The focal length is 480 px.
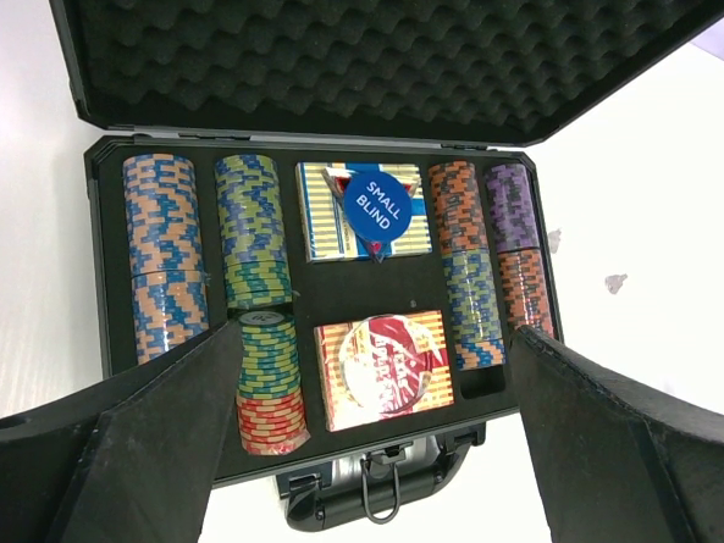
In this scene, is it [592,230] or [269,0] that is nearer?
[269,0]

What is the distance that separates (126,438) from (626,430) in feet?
0.281

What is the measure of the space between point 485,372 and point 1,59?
0.389 m

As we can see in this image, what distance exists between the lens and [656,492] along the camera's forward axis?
6.9 centimetres

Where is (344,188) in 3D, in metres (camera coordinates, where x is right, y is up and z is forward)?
(-0.011, 0.054, 0.311)

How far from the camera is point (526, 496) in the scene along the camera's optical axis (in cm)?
41.1

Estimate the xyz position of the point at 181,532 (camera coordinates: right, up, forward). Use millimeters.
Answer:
(-40, -58, 105)

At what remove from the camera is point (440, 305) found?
1.132 feet

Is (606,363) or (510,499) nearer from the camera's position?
(510,499)

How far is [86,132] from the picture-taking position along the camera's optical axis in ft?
1.042

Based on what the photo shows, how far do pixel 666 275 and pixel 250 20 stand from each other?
1.673 ft

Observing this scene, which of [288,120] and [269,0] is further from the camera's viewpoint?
[288,120]

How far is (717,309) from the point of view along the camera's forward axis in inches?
21.90

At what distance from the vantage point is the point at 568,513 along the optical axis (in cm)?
10.2

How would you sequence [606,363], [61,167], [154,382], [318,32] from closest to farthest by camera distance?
[154,382], [318,32], [61,167], [606,363]

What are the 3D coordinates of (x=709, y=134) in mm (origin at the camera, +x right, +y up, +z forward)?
(451, 177, 605)

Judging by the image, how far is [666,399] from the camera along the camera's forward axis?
8.7 centimetres

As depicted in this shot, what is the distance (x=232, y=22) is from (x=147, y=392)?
0.683ft

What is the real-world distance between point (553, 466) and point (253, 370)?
0.197m

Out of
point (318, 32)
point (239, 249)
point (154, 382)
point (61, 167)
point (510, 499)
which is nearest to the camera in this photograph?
point (154, 382)

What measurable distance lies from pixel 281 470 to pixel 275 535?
0.256ft

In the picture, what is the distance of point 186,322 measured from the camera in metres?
0.263

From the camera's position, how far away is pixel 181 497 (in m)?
0.105
